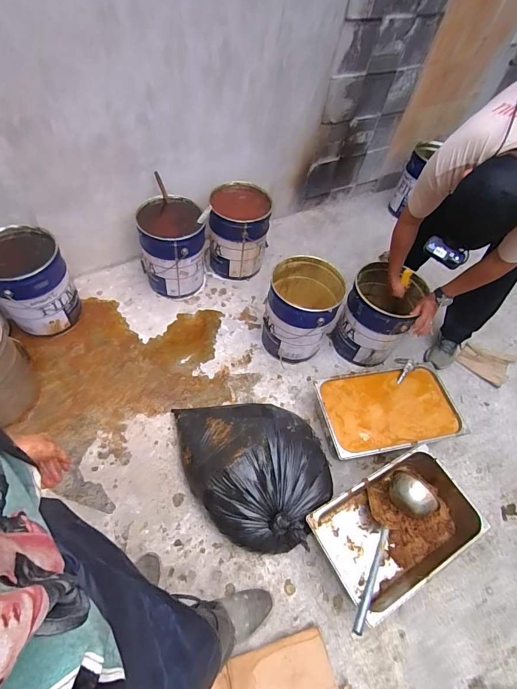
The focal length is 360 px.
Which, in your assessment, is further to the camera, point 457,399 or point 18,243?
point 457,399

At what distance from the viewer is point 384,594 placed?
103.5 centimetres

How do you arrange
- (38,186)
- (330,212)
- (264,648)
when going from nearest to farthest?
1. (264,648)
2. (38,186)
3. (330,212)

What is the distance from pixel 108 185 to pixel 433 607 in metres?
1.829

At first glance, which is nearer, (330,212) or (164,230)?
(164,230)

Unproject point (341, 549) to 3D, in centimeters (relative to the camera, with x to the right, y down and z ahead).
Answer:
(26.2, 65.4, 114.0)

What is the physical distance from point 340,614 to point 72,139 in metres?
1.739

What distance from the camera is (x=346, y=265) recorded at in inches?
74.94

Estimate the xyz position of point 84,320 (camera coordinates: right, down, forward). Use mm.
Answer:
(-729, -99, 1503)

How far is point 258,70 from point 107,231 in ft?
2.755

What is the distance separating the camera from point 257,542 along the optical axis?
1072mm

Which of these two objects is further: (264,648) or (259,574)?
(259,574)

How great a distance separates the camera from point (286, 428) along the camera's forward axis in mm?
1198

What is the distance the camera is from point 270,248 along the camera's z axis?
1856mm

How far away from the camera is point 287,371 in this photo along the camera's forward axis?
149.7cm

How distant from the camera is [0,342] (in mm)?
1110

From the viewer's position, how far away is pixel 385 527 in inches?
44.41

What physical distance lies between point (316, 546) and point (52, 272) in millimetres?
1293

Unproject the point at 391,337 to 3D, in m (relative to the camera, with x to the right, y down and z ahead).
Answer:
(0.493, -0.022, 1.370)

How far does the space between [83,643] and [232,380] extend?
1.202 m

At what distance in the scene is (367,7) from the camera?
1293 mm

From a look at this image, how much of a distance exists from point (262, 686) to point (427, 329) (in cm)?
115.2

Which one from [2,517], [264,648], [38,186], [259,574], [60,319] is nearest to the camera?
[2,517]
